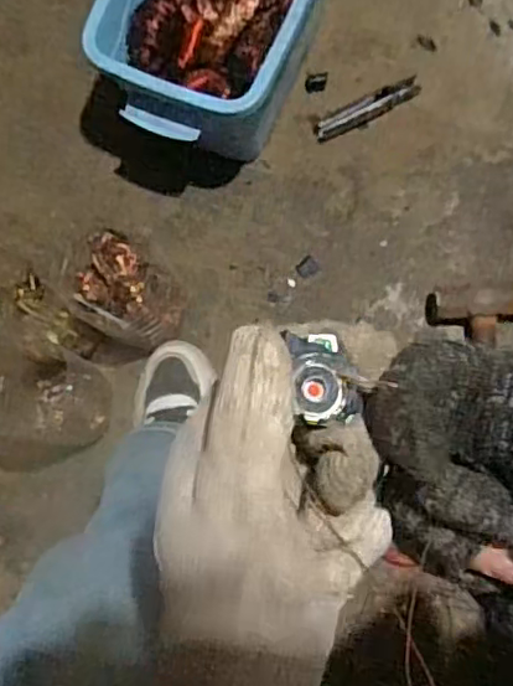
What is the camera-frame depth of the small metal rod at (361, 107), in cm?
80.8
